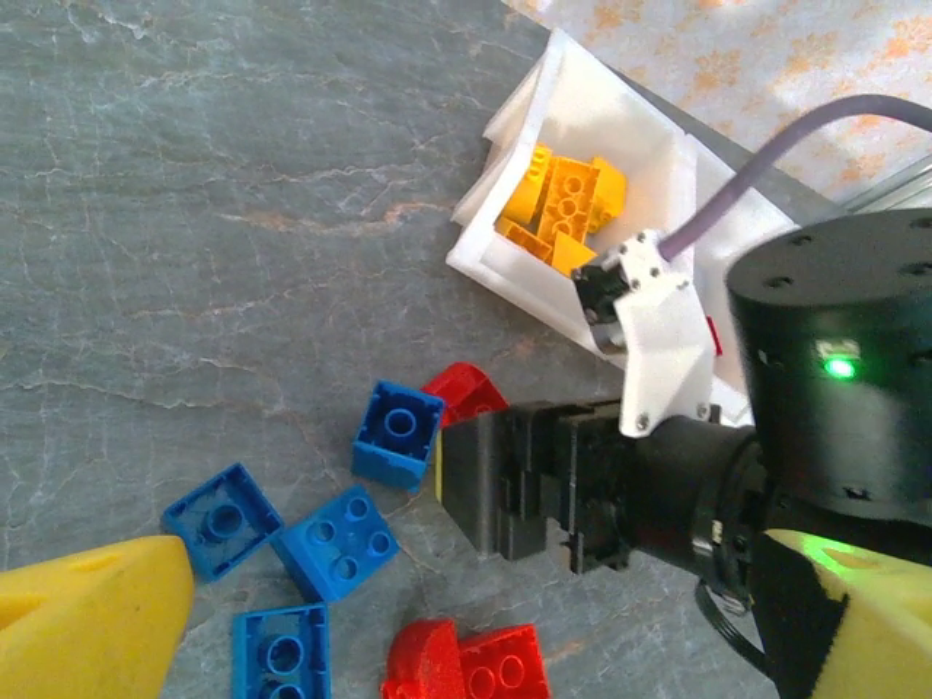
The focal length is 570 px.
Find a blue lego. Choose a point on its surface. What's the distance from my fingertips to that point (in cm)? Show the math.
Where the fingertips would meet: pixel (466, 562), depth ≈ 9.4 cm
Blue lego: pixel (393, 444), depth ≈ 25.1 cm
Ahead = object depth − fingertip depth = 25.1 − 9.4 = 15.7 cm
Right of the fingertips ≈ -3.0 cm
Down from the fingertips ≈ 0.6 cm
Distance = √(ahead² + right² + down²) = √(15.7² + (-3.0)² + 0.6²) = 16.0 cm
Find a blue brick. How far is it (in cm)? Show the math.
Position in the image: (344, 542)
Opposite edges: (293, 577), (382, 519)
Size in the image = √((382 − 293)² + (577 − 519)²) = 106 px
Actual size ≈ 4.3 cm
Distance from the camera = focal length × actual size ÷ size in the image = 570 × 4.3 ÷ 106 = 23.1 cm
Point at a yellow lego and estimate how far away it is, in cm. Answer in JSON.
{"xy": [522, 204], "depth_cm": 37.2}
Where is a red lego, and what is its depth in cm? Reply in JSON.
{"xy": [463, 386], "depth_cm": 29.0}
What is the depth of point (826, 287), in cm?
12.8
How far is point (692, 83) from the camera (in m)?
0.62
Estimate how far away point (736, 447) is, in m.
0.18
